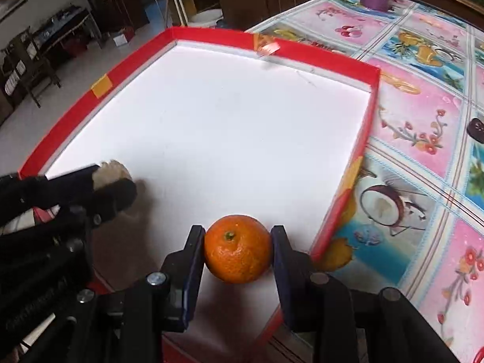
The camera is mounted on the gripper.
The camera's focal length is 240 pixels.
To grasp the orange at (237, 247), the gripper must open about 3.0cm.
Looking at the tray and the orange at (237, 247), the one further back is the tray.
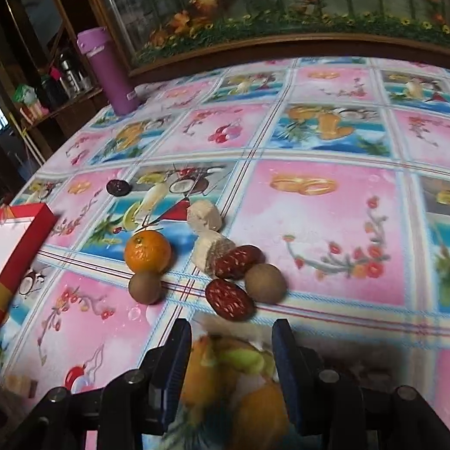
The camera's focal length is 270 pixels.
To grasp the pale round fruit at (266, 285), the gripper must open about 2.2cm.
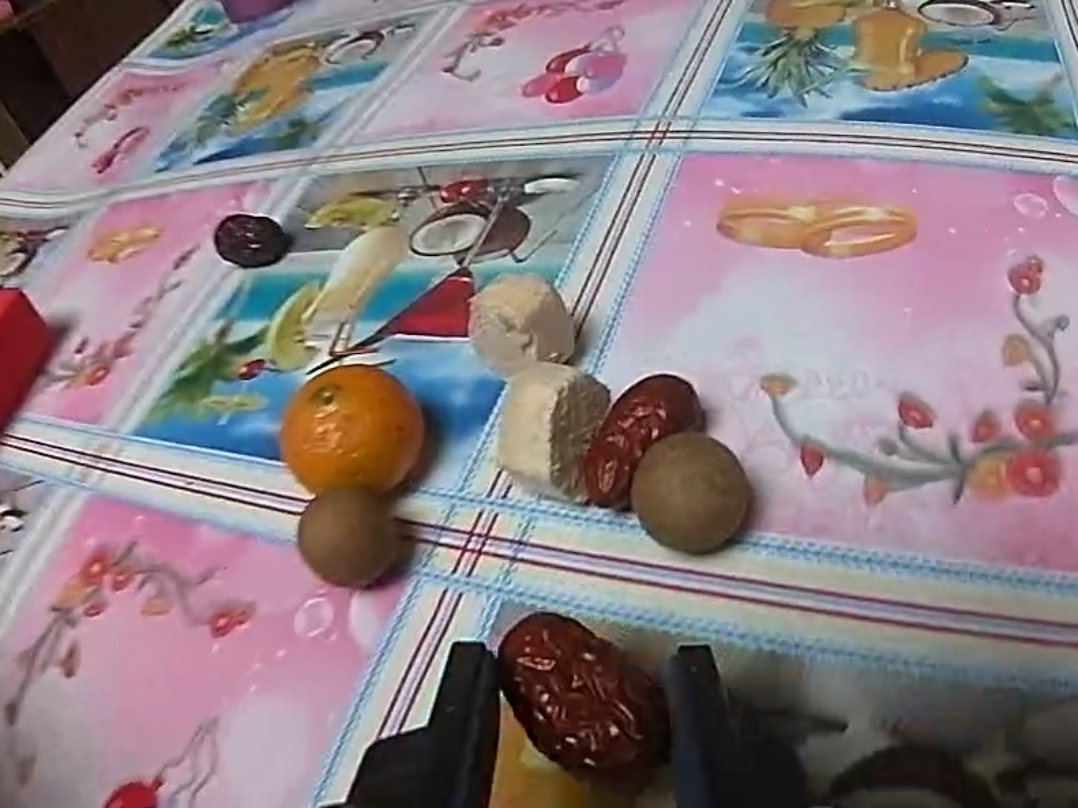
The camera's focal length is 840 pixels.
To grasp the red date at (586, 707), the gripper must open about 1.9cm.
